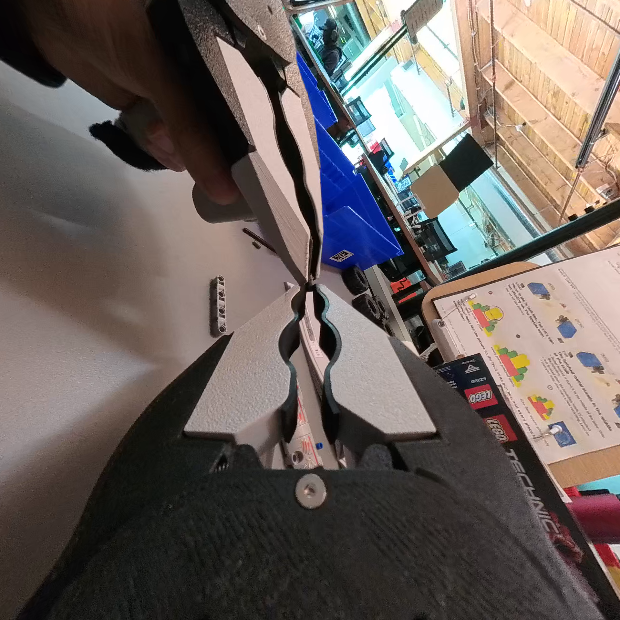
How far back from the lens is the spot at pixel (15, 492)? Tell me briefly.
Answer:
About 96 mm.
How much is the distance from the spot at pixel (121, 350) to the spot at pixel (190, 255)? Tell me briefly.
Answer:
Around 97 mm.
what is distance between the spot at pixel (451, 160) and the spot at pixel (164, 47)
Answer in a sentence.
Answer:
It's about 2150 mm.
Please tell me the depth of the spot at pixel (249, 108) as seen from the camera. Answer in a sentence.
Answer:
It's roughly 107 mm from the lens.
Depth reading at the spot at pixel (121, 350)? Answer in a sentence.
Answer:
It's about 145 mm away.
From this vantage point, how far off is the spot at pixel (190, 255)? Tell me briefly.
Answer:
Maybe 215 mm.
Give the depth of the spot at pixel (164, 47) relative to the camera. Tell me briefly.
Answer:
93 mm or so.
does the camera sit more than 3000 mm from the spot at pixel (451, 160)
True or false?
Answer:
False
